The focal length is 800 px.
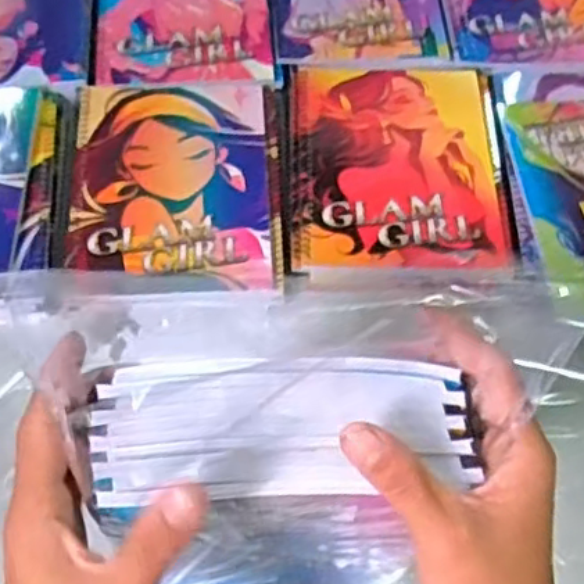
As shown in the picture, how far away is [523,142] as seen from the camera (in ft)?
2.079

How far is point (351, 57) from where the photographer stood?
26.87 inches

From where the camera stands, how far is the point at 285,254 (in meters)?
0.581

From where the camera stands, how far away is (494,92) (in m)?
0.664

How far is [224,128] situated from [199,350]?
0.184 meters

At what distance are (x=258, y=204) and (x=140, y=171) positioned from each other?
0.094m

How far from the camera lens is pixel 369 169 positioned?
2.016ft

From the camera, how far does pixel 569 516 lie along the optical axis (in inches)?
20.47

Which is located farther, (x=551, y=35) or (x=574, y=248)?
(x=551, y=35)

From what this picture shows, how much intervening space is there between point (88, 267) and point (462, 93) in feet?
1.090

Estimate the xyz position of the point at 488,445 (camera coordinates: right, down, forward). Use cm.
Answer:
(7.8, 6.1, 32.1)

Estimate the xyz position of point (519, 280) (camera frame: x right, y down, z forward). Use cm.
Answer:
(16.2, -0.8, 57.7)

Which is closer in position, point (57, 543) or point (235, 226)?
point (57, 543)

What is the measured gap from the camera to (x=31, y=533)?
298mm

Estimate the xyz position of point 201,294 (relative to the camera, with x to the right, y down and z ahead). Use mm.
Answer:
(-64, 2, 566)

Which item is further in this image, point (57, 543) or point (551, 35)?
point (551, 35)

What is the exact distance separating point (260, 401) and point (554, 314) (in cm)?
31.1

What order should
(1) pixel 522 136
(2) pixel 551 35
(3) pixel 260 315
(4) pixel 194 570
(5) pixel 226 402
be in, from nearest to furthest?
(5) pixel 226 402 → (4) pixel 194 570 → (3) pixel 260 315 → (1) pixel 522 136 → (2) pixel 551 35

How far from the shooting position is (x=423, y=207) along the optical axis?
59.8cm

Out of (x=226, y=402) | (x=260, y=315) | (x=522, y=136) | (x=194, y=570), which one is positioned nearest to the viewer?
(x=226, y=402)

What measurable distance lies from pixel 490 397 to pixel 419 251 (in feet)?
0.856

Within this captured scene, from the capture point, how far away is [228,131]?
2.073ft
